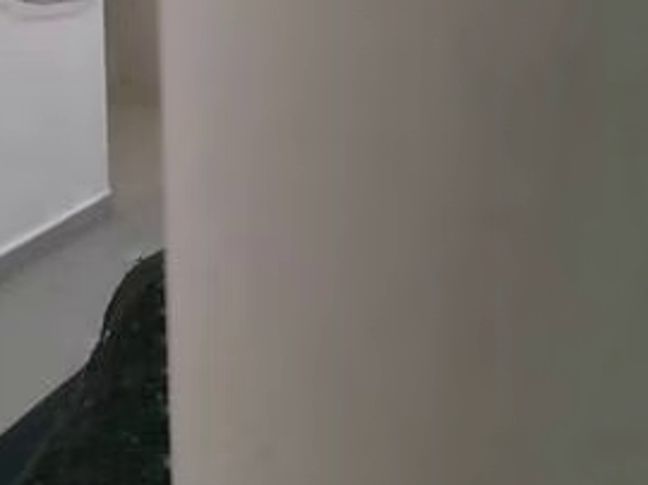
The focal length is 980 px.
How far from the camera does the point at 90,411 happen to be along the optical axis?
7.2cm

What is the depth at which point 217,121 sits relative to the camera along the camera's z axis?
5.6cm

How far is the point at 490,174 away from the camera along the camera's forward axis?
0.05 meters

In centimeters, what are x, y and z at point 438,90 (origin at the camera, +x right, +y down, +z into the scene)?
(0.6, -0.8, 4.9)

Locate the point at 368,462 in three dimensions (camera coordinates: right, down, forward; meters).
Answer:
(0.003, 0.013, 0.058)

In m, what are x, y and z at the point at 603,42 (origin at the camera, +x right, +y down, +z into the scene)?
(0.014, -0.010, 0.047)

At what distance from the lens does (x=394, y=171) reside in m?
0.05

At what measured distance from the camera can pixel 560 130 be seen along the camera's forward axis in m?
0.05

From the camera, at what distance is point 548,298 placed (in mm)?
52

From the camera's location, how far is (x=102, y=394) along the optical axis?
0.07 m

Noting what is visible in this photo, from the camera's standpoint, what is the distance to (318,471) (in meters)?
0.06

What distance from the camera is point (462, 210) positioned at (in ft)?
0.17
